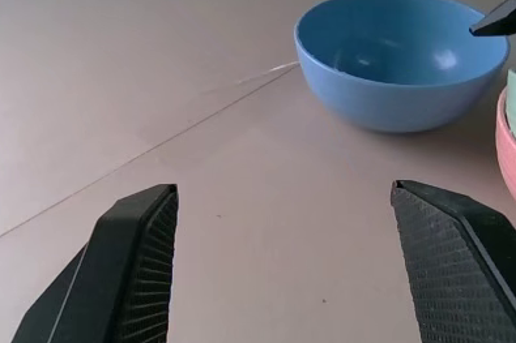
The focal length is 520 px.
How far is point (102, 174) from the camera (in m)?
0.324
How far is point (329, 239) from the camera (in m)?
0.274
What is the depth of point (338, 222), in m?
0.282
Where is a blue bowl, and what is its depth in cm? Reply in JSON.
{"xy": [393, 60], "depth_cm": 39.2}
